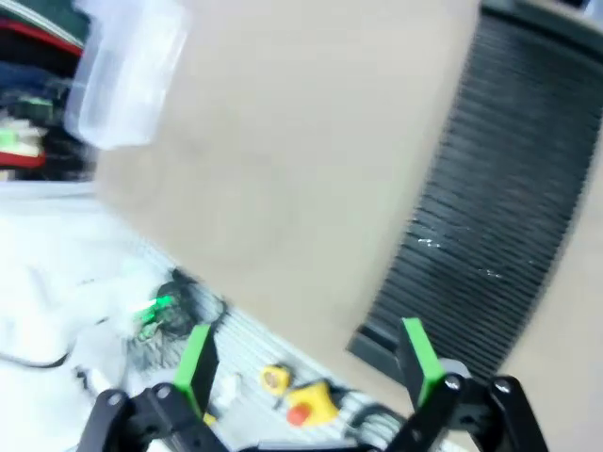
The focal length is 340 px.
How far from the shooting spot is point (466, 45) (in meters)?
0.342

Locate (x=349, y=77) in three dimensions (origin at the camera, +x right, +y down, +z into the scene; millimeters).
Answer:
(63, -211, 425)

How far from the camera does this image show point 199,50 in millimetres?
566

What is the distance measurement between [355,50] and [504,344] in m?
0.417

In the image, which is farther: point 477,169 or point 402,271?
point 402,271

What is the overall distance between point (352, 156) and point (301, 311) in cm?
22.9

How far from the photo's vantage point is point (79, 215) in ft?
5.226

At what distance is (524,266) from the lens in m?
0.310

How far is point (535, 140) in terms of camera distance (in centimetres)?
29.7

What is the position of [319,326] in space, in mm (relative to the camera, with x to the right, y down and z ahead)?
(25, 132, 471)

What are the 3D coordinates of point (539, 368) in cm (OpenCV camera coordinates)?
(27.8, 15.9, 30.8)

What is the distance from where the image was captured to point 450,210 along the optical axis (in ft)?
1.159

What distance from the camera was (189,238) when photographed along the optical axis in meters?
0.601

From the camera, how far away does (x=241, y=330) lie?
733 mm

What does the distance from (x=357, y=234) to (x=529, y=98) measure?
27.3 cm

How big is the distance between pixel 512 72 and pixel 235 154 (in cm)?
41.9

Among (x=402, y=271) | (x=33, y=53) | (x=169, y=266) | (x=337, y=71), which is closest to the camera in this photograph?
(x=402, y=271)

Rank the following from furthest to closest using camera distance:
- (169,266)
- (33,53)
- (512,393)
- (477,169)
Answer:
(33,53) → (169,266) → (477,169) → (512,393)

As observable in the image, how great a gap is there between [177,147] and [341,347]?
463 millimetres

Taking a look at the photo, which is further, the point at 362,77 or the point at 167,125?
the point at 167,125

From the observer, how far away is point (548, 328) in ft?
0.994

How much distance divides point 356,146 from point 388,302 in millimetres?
202

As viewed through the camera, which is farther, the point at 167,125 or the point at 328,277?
the point at 167,125
